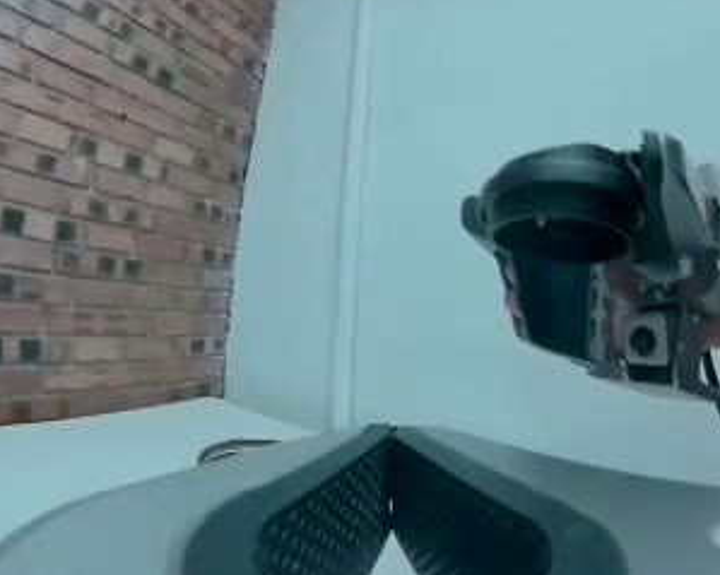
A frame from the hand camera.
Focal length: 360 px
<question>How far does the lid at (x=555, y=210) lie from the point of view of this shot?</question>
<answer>13.9 cm</answer>
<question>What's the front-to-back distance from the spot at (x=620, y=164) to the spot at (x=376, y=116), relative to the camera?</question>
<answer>67.7 cm</answer>
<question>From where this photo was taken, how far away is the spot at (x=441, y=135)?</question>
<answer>72.4 cm</answer>
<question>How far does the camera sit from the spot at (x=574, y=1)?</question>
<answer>57.1 cm</answer>
